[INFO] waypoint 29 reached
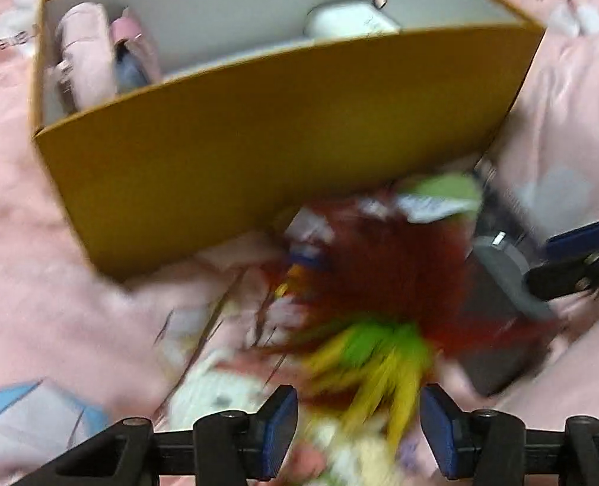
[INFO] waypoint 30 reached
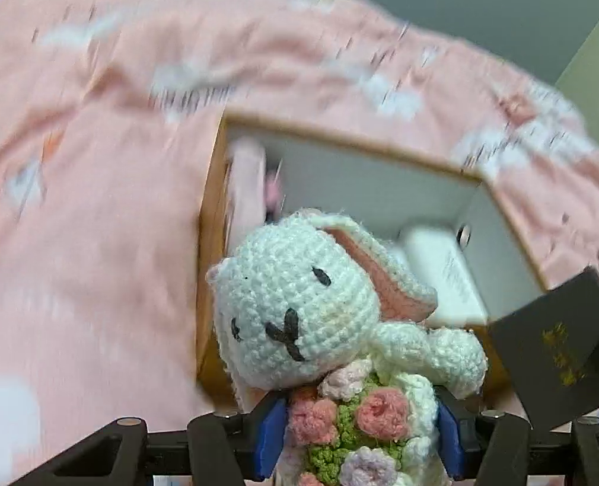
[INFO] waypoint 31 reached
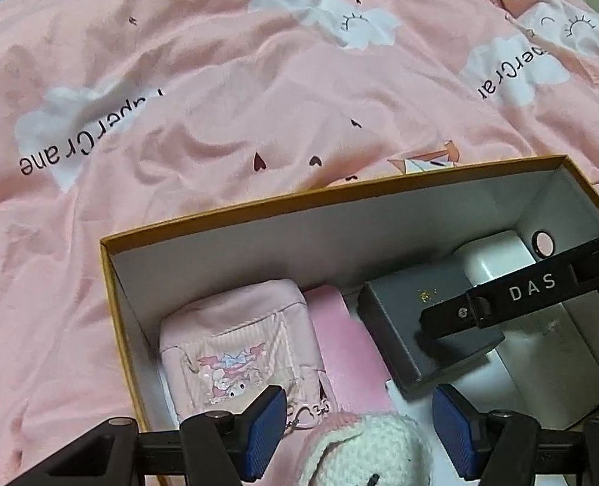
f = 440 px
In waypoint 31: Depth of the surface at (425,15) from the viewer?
566 mm
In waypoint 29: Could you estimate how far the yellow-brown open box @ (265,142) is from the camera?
205 mm
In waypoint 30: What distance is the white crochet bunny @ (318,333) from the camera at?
117 mm
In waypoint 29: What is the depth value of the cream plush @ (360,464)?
157 mm
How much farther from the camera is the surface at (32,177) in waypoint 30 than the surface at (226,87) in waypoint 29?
247 mm
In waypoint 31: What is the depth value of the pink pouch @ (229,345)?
222 mm
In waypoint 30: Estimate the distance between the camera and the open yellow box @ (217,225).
316 mm
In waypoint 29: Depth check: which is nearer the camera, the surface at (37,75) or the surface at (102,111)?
the surface at (102,111)
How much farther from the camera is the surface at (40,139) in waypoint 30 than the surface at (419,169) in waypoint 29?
163 mm
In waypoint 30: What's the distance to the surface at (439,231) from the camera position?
511 mm
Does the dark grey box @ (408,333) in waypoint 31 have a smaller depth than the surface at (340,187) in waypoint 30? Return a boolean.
true
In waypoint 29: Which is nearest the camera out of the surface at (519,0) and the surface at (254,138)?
the surface at (254,138)
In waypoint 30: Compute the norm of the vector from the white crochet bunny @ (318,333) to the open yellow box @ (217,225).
211 mm
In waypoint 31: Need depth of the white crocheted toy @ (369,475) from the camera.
164 mm
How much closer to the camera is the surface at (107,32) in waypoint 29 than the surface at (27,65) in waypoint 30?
206 mm
